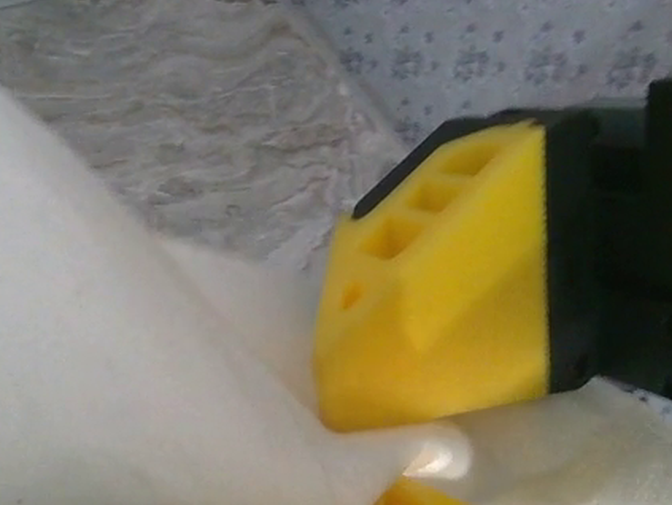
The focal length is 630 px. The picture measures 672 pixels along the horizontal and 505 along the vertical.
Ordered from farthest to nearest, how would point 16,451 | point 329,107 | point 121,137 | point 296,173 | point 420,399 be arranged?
point 329,107 > point 296,173 > point 121,137 > point 420,399 > point 16,451

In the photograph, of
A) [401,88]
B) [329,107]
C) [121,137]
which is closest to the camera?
[121,137]

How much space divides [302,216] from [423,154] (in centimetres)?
50.3

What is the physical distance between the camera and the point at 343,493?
0.235 feet

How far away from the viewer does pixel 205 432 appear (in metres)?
0.069

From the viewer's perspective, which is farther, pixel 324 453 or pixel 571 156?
pixel 571 156

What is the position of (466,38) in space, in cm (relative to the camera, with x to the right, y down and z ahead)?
(14.5, -23.7, 69.7)

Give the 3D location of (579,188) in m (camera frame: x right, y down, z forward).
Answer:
(0.048, -0.013, 0.123)

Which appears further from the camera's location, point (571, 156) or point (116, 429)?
point (571, 156)

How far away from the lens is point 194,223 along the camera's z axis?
0.564 m

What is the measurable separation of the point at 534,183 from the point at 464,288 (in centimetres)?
2.5

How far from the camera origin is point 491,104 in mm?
713

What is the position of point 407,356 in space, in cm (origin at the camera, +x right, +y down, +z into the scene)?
(1.1, 1.7, 9.9)

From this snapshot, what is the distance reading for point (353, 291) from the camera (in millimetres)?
100

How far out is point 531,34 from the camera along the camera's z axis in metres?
0.648

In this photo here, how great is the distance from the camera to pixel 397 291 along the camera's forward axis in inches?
3.76

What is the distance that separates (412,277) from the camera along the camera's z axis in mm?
97

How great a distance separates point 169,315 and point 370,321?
31 millimetres

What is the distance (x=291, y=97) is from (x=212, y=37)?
10.4cm

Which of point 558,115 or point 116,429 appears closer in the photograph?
point 116,429

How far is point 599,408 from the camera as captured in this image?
129mm

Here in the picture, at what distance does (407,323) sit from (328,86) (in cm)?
65.7

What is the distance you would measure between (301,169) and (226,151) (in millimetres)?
81
